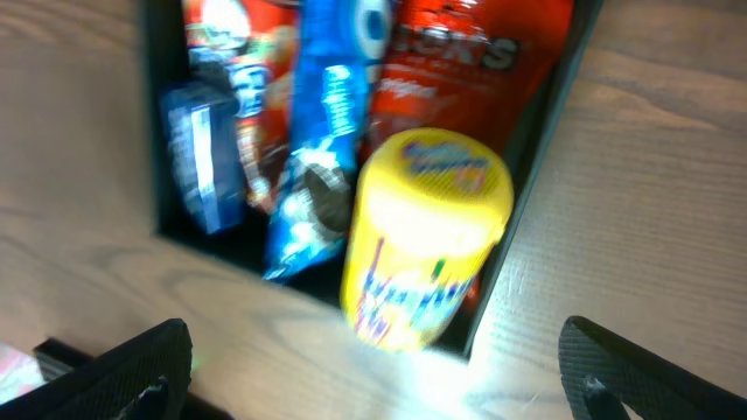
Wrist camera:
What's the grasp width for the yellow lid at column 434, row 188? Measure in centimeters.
5 cm wide.
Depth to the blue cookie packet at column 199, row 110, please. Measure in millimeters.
Depth: 183 mm.
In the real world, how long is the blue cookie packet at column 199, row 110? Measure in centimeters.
8 cm end to end.
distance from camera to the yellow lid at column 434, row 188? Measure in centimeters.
About 13 cm.
